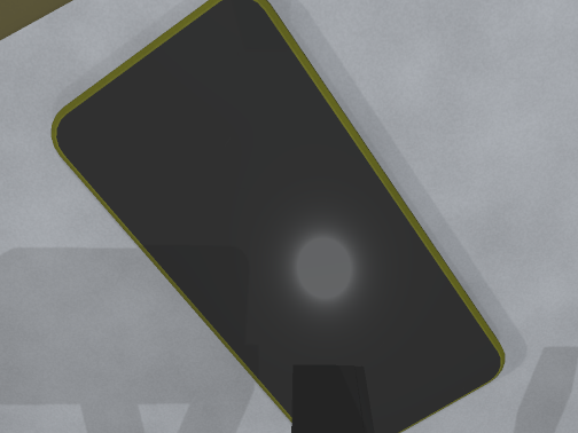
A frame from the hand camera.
the phone near 275,214 range from camera ... 0.190 m.
the point at 369,37 observed depth ... 0.179 m.
farther from lens, the point at 430,398 or the point at 431,96 ... The point at 430,398.
depth excess of the point at 576,418 over the point at 534,132 ... 0.040 m.
depth reading for the point at 122,313 ... 0.211 m.
depth reading for the point at 391,230 ... 0.193 m.
Distance (the phone near 275,214, the point at 534,132) ... 0.081 m.
real distance the point at 122,313 to the point at 430,398 ... 0.105 m.
